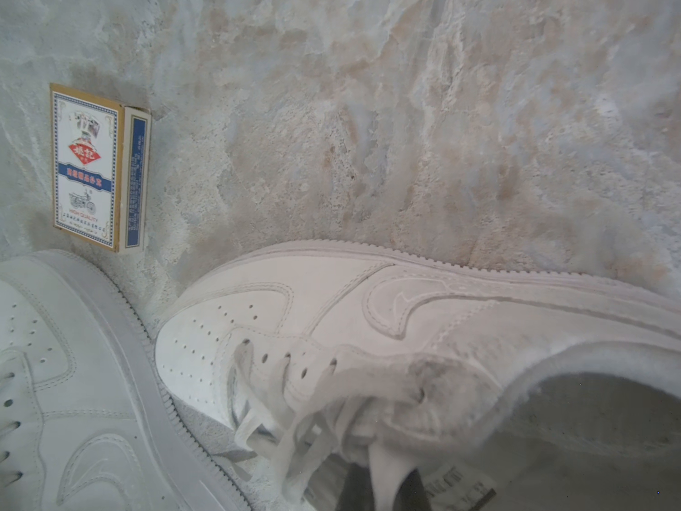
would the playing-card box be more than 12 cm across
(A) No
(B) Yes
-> A
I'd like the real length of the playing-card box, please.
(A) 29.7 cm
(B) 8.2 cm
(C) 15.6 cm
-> B
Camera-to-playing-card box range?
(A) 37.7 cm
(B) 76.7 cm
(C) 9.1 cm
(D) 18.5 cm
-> D
